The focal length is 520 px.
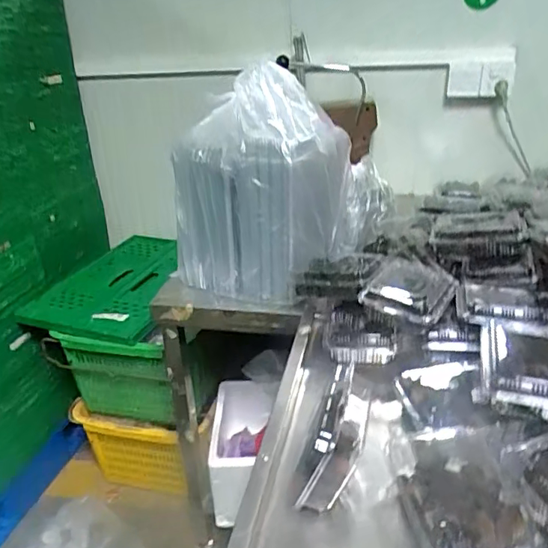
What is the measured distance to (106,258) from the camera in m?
1.578

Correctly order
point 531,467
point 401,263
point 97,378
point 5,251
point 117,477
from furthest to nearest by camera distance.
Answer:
point 117,477, point 97,378, point 5,251, point 401,263, point 531,467

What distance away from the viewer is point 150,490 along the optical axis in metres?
1.595

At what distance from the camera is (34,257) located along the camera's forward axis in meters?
1.387

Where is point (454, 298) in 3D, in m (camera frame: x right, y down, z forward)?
(0.310, 0.042, 0.899)

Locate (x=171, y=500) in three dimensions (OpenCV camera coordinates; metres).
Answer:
(-0.311, 0.690, 1.595)

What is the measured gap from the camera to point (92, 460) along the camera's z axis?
1639 mm

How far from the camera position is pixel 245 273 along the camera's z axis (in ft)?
3.443

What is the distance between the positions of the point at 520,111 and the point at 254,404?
1092 millimetres

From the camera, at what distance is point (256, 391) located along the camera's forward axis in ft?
4.697

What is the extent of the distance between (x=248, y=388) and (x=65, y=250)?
2.227ft

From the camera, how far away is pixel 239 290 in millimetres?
1082

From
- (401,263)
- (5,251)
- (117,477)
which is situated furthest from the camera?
(117,477)

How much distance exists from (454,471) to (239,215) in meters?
0.573

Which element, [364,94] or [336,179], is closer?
[336,179]

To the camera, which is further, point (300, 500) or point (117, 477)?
point (117, 477)

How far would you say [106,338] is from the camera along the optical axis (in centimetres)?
132.1

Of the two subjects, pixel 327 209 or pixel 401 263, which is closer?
pixel 401 263

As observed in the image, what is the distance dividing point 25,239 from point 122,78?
18.15 inches

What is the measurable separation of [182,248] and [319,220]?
0.984 feet

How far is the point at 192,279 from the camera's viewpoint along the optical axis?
1106 mm

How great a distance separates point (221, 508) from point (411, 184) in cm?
111.7

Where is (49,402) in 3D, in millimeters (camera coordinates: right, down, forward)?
(-644, 367, 1499)
